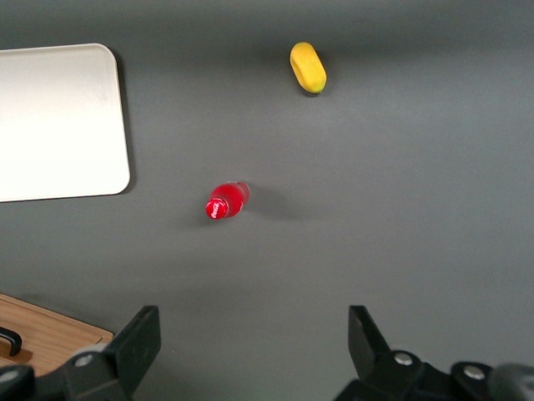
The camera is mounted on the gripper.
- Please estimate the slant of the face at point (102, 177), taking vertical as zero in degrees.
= 89
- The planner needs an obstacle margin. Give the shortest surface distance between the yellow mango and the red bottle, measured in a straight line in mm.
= 188
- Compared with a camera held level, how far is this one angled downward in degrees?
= 82
